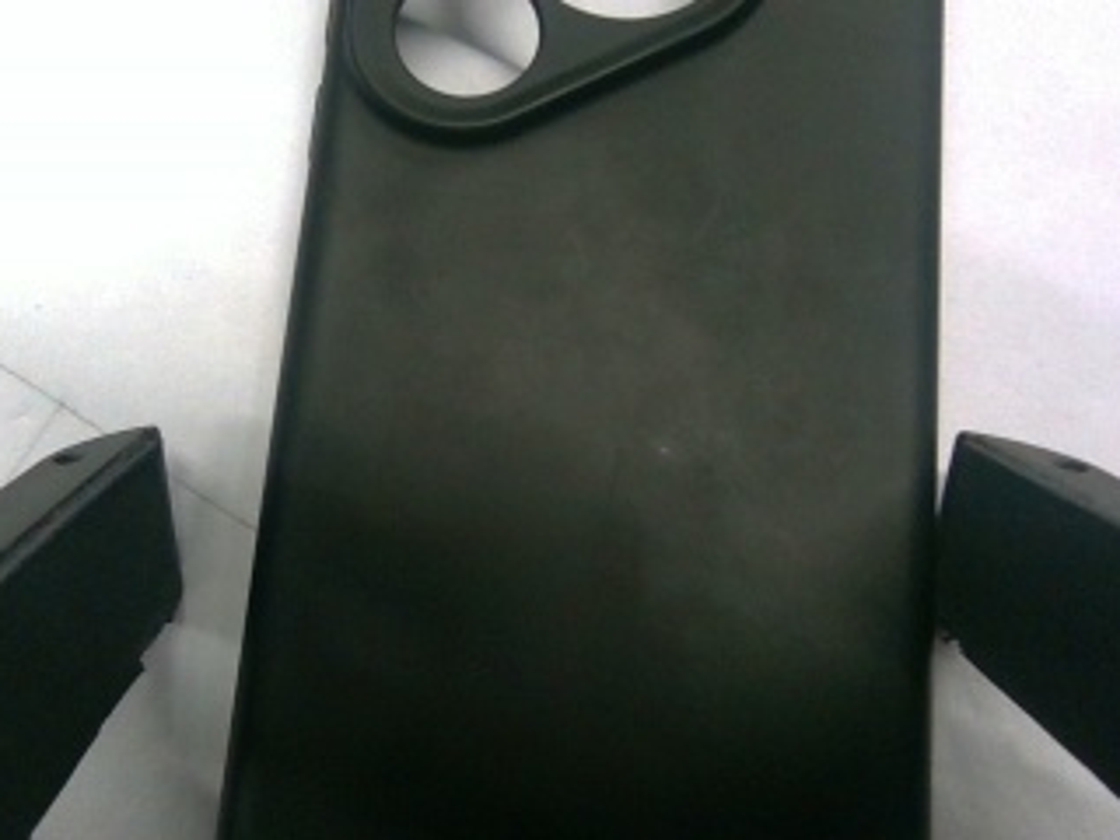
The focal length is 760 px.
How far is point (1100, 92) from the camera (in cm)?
10.2
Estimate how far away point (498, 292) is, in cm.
8.3
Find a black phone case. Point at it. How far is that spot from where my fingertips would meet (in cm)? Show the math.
Where the fingertips would meet: pixel (537, 478), depth ≈ 11.2 cm
Black phone case: pixel (589, 610), depth ≈ 7.9 cm
Ahead = object depth − fingertip depth = 7.9 − 11.2 = -3.3 cm
Right of the fingertips ≈ 0.3 cm
Down from the fingertips ≈ 1.1 cm
Distance = √(ahead² + right² + down²) = √((-3.3)² + 0.3² + 1.1²) = 3.5 cm
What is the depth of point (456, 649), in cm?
7.9
